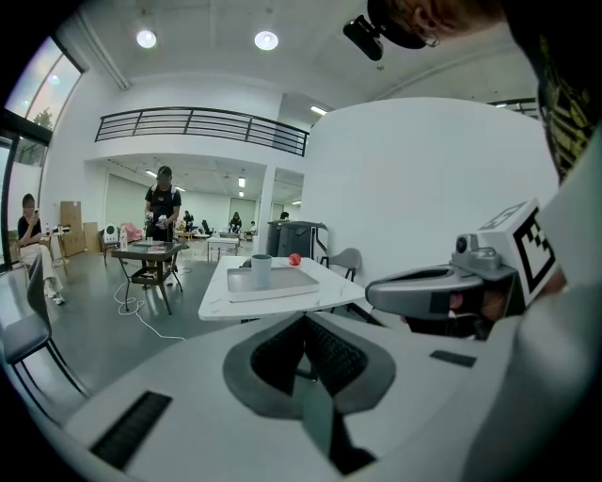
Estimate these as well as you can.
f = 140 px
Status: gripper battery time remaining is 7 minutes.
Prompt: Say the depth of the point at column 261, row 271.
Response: around 0.50 m

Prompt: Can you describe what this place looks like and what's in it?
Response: This is a bright, white-walled indoor space with a railed balcony above and several tables and chairs. A white table in the middle holds a tray, a greyish-blue cup and a small red object, with gripper hardware in the foreground. A few people are around, including one standing at a dark table and one seated at the left.

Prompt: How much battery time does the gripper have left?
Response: The gripper has 7 minutes of battery time left.

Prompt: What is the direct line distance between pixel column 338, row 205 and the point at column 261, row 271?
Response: around 1.98 m

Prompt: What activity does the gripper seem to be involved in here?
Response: Handling objects on a table.

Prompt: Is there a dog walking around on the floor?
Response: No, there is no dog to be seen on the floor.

